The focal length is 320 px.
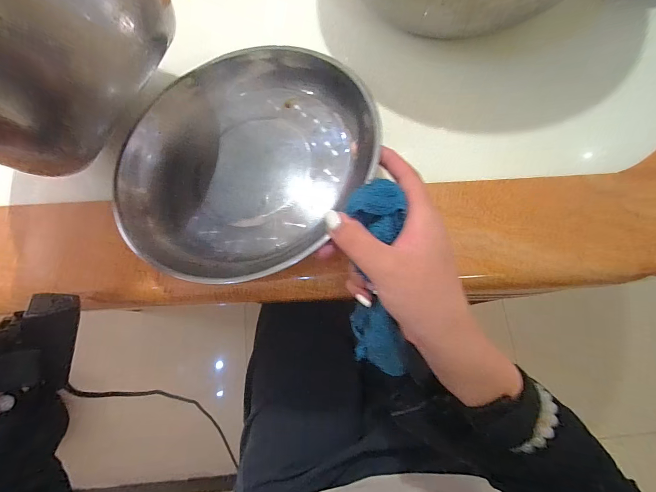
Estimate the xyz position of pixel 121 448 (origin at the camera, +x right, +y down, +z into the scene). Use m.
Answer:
(-0.576, 0.566, 0.904)

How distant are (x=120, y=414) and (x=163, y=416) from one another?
0.114 meters

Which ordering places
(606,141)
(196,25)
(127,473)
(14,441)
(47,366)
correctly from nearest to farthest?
1. (14,441)
2. (47,366)
3. (606,141)
4. (196,25)
5. (127,473)

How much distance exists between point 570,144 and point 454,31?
15.5 cm

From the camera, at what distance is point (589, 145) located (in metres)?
0.305

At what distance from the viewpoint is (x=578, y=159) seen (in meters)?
0.303

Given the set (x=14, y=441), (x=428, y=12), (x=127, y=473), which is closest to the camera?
(x=14, y=441)

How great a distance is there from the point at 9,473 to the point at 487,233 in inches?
15.00

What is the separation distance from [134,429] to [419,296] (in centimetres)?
108.6

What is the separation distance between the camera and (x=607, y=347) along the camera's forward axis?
2.482 feet

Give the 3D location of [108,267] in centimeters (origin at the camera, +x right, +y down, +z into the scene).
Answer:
(-19.7, 2.0, 29.1)

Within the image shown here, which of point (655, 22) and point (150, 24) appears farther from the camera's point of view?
point (655, 22)

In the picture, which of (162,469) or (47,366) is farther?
(162,469)

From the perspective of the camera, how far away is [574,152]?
309 millimetres

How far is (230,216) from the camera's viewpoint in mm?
276

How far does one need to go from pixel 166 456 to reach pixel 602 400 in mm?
1159

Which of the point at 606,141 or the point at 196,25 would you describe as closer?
the point at 606,141

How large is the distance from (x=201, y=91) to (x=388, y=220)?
0.234 m

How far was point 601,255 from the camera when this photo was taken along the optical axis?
0.880 ft

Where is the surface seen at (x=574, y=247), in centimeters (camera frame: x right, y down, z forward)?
(20.7, 0.1, 27.2)

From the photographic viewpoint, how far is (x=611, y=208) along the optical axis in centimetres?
28.1

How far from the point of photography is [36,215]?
0.980 ft

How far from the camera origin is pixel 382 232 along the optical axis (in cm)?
21.3
